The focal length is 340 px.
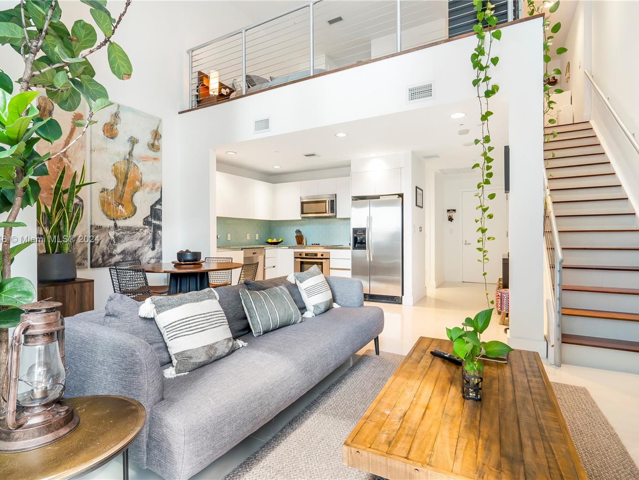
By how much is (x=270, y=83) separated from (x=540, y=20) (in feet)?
9.91

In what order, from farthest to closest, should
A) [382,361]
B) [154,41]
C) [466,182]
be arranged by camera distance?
[466,182], [154,41], [382,361]

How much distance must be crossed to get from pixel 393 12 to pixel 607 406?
6073 millimetres

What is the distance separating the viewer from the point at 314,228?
23.8 feet

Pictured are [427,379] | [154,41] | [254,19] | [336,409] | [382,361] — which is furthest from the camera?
[254,19]

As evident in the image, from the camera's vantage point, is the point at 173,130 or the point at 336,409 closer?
the point at 336,409

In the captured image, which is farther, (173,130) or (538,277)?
(173,130)

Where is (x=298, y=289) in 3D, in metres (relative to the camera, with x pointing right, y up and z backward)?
(-0.19, -0.45, -3.09)

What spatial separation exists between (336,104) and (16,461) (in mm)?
3874

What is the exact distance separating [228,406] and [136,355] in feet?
1.46

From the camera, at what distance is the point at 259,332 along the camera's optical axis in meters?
2.42

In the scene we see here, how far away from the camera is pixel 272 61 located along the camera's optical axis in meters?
6.97

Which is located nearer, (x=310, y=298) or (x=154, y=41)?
(x=310, y=298)

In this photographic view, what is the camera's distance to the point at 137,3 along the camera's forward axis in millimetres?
4398

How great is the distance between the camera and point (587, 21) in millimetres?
5966

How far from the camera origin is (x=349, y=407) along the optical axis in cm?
219

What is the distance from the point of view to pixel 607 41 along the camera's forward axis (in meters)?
4.87

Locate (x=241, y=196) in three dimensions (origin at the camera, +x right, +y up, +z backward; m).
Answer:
(-1.43, 0.80, -6.26)

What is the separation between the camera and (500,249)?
7.62 metres

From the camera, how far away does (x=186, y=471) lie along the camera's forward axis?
52.3 inches

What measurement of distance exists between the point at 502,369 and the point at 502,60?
2.82 meters

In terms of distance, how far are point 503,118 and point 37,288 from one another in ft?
15.5

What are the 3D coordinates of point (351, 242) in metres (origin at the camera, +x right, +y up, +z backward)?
(0.54, -0.05, -5.89)
